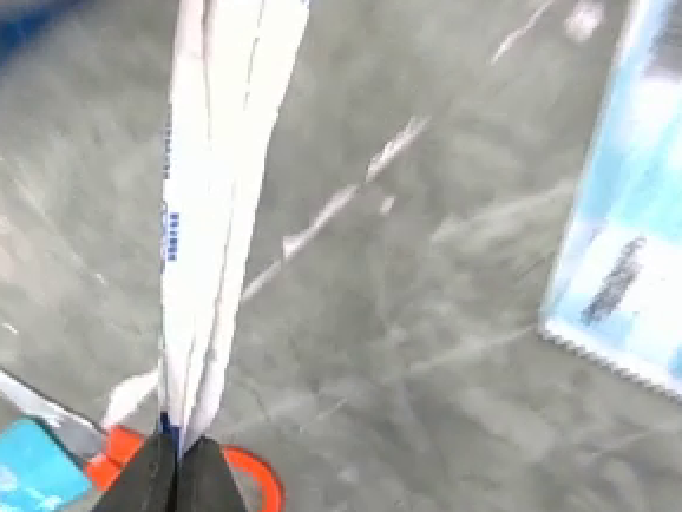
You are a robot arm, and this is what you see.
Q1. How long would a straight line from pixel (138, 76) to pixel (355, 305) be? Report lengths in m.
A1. It's about 0.076 metres.

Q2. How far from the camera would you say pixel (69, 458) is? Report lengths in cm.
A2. Looks like 22.2 centimetres.

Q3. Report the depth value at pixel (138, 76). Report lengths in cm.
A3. The camera is 22.1 centimetres from pixel (138, 76).

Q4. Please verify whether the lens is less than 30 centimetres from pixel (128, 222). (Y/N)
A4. Y

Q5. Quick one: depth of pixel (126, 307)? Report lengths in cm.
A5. Maybe 22.4 centimetres.

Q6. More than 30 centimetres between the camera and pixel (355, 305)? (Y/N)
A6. N

